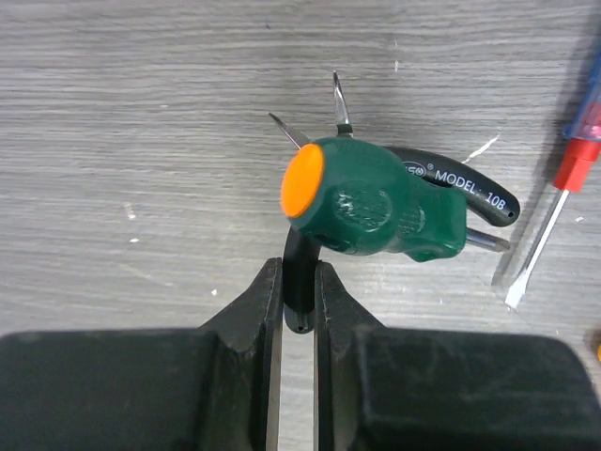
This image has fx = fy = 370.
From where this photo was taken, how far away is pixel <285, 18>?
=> Pixel <285, 18> sits 170 millimeters from the camera.
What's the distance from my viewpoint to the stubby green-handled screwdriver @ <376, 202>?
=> In this image, the depth of the stubby green-handled screwdriver @ <376, 202> is roughly 98 millimeters.
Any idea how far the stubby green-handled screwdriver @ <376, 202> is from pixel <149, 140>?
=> The distance from the stubby green-handled screwdriver @ <376, 202> to pixel <149, 140> is 147 millimeters.
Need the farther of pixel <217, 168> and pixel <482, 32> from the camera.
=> Of the two, pixel <217, 168> and pixel <482, 32>, the farther is pixel <217, 168>.
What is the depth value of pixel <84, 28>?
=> The camera sees pixel <84, 28> at a depth of 184 millimeters.
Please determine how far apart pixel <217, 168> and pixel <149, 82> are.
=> A string stretched from pixel <217, 168> to pixel <149, 82> would measure 55 millimeters.
